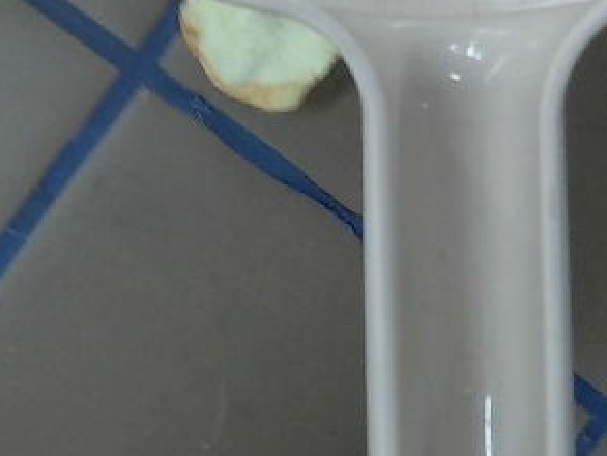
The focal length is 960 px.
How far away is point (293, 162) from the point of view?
0.379 m

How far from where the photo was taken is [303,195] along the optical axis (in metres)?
0.381

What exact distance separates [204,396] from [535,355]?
27.7cm

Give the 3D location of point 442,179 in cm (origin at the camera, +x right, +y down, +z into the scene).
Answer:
(2.1, -0.7, 14.6)

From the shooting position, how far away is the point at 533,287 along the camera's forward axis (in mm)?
141

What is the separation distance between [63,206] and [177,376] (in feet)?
0.270

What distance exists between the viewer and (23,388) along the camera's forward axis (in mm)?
410

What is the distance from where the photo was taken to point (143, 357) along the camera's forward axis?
40.1 centimetres

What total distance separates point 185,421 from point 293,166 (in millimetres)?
116

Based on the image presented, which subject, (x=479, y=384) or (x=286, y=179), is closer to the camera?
(x=479, y=384)

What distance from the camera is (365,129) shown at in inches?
5.66

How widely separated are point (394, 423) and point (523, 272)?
0.030 metres

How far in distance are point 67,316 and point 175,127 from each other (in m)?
0.090

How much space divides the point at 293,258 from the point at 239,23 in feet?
0.305

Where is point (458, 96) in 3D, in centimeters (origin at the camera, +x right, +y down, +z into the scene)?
(2.4, -2.0, 14.7)

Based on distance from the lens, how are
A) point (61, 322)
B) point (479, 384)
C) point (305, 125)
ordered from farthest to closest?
point (61, 322) → point (305, 125) → point (479, 384)

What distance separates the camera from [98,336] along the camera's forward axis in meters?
0.402

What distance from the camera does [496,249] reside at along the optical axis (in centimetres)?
14.4

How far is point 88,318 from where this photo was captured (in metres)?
0.401

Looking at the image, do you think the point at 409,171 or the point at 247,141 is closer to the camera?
the point at 409,171

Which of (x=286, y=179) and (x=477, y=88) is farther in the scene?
(x=286, y=179)

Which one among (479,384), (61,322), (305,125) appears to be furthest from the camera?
(61,322)

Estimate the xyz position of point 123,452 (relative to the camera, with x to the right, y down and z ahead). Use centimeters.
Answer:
(-7.5, 9.4, 41.1)
